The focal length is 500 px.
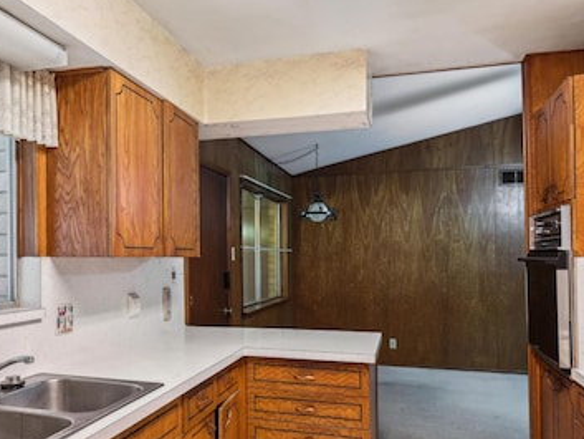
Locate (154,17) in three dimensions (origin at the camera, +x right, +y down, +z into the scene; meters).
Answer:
(-0.62, -0.90, 2.28)

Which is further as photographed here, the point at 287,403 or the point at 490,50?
the point at 490,50

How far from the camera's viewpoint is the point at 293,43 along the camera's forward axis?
2610 millimetres

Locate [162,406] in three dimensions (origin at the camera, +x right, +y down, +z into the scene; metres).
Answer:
(-0.43, 0.62, 1.57)

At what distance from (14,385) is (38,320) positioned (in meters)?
0.33

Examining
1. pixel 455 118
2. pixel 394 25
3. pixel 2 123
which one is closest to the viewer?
pixel 2 123

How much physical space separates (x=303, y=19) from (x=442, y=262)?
4490 mm

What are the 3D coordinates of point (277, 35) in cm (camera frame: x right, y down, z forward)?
(-8, -88, 252)

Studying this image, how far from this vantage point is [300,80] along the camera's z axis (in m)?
2.76

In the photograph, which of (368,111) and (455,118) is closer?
(368,111)

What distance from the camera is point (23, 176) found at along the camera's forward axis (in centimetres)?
193

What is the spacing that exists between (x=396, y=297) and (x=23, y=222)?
5093mm

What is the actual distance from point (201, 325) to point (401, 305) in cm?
339

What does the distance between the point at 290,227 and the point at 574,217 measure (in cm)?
469

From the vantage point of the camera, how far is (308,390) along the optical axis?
2.33m

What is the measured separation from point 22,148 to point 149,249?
658 mm

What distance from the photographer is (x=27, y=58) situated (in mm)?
1694

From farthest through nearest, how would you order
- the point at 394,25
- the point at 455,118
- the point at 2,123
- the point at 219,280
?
1. the point at 455,118
2. the point at 219,280
3. the point at 394,25
4. the point at 2,123

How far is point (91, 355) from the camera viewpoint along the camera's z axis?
2.11 m

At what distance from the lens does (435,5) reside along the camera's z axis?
7.53 ft

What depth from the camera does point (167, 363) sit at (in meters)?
1.99

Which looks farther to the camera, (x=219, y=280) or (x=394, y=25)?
(x=219, y=280)

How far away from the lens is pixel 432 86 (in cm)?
430
